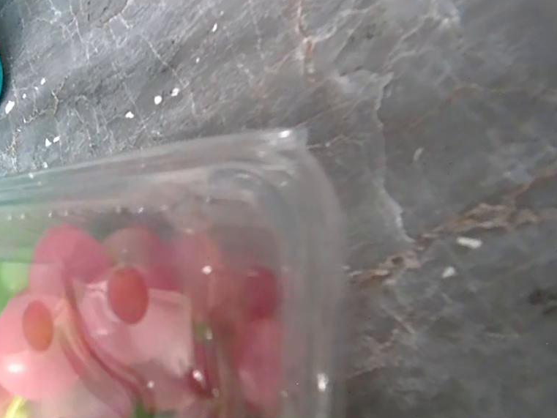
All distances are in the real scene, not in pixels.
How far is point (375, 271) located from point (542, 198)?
0.036 metres

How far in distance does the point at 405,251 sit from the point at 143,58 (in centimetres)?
11.1

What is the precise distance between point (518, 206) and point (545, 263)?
0.012m

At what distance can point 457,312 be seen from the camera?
12.5 centimetres

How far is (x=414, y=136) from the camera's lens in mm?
135

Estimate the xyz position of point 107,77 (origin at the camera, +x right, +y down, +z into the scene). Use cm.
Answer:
(-6.7, -4.8, 18.6)

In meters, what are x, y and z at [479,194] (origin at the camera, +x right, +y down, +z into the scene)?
(0.042, -0.002, 0.128)

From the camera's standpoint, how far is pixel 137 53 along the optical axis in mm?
180

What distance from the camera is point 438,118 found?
13.4 centimetres

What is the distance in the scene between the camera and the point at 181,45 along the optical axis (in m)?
0.172

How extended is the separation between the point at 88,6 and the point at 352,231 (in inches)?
5.54

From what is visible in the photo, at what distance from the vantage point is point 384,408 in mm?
128

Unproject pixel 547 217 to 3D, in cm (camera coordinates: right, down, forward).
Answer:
(5.2, 0.2, 12.2)

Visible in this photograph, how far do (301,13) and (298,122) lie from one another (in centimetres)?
3.0

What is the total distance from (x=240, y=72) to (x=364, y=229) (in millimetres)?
60

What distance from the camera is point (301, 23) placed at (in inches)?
6.03

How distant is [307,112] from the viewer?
14.8 cm

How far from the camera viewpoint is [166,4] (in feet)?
0.583
